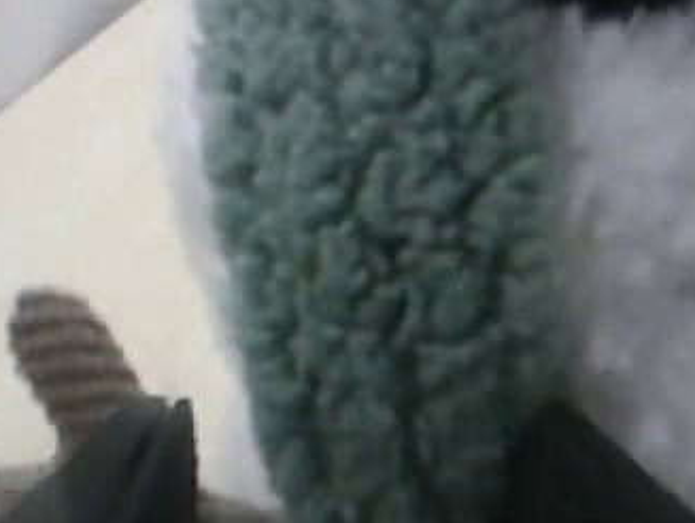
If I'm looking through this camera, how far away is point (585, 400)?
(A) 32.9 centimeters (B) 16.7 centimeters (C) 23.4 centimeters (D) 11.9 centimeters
(D) 11.9 centimeters
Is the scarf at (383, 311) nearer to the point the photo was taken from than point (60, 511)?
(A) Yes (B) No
(B) No
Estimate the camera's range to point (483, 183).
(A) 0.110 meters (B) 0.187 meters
(A) 0.110 meters
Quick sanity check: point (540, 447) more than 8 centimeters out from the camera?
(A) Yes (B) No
(A) Yes
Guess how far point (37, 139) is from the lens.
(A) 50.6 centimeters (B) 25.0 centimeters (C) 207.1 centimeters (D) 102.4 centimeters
(A) 50.6 centimeters
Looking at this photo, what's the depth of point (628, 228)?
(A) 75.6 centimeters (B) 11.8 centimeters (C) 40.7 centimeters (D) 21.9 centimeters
(B) 11.8 centimeters
